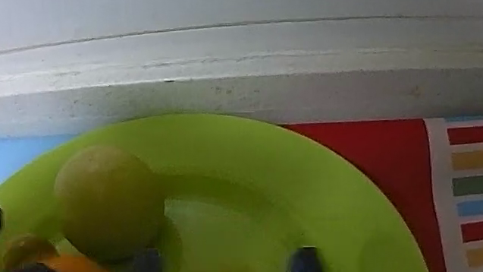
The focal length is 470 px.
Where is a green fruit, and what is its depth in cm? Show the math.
Pixel: (111, 200)
Edge pixels: (97, 145), (124, 258)
Apparent size = sqrt((124 - 97)**2 + (258 - 145)**2) = 116 px
Real size ~ 4.9 cm
Distance from the camera = focal length * real size / apparent size = 470 * 4.9 / 116 = 19.9 cm
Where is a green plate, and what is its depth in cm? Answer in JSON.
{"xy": [254, 190], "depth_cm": 20.9}
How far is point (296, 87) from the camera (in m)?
0.225
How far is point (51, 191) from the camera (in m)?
0.222
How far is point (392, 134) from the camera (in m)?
0.215
